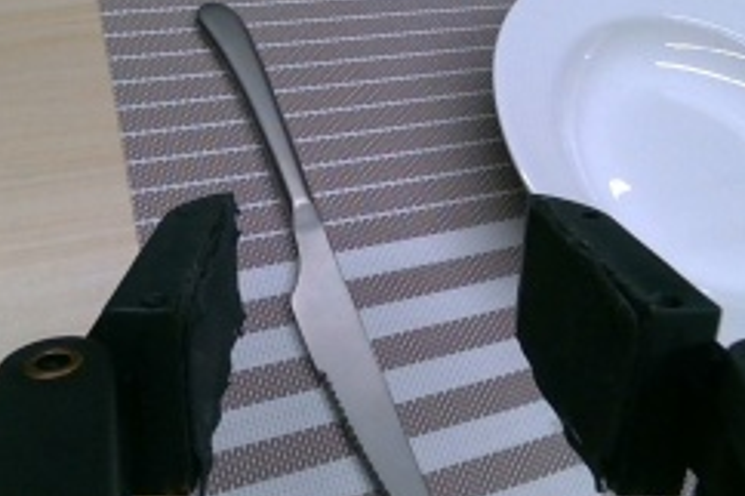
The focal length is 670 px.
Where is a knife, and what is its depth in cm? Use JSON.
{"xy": [327, 318], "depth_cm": 22.5}
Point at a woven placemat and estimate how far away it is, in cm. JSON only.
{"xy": [374, 29], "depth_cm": 30.4}
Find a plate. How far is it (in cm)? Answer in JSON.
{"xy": [703, 115], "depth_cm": 30.6}
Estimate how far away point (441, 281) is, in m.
0.243
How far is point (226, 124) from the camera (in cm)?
26.0
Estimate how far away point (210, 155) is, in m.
0.251
